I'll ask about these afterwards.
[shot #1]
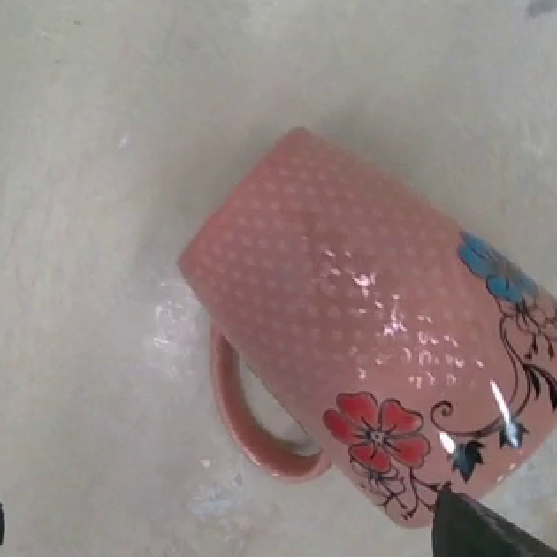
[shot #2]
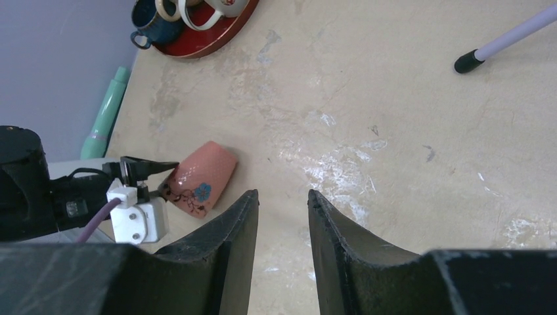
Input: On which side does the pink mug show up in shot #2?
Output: left
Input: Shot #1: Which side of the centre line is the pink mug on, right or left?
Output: right
